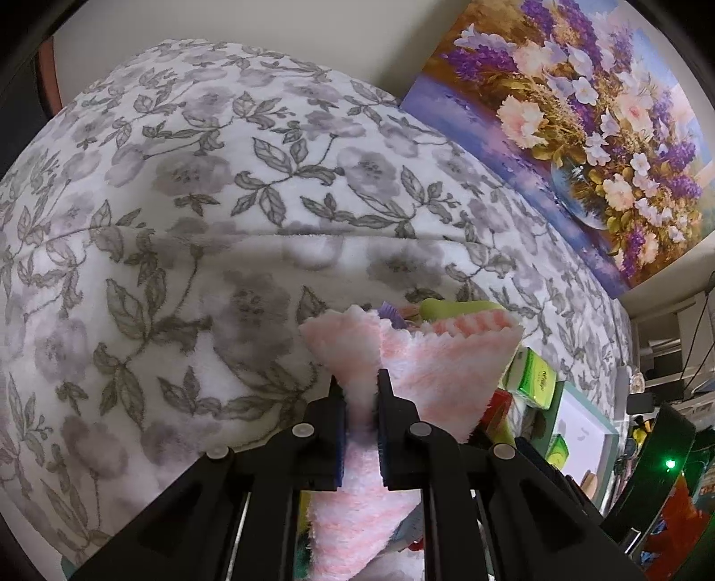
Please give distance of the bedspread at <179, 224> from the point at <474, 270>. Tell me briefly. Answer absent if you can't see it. About 10.7 in.
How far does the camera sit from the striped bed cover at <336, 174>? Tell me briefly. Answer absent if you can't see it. absent
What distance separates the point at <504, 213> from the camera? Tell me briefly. 12.3 in.
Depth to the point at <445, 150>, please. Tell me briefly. 12.1 in.
